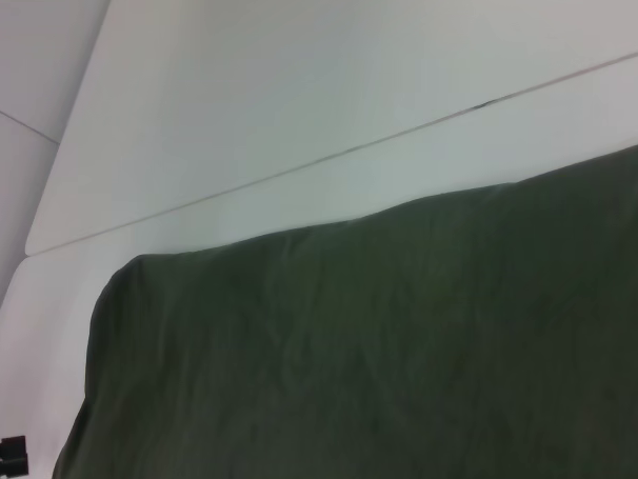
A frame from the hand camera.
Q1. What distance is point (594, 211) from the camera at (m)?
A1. Depth: 0.329 m.

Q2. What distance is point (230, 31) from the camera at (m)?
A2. Depth: 0.743 m.

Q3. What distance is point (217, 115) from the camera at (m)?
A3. Depth: 0.677 m.

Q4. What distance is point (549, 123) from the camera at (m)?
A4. Depth: 0.387 m.

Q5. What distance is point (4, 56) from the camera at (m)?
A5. Depth: 0.965 m.

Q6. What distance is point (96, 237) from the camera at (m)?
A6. Depth: 0.762 m.

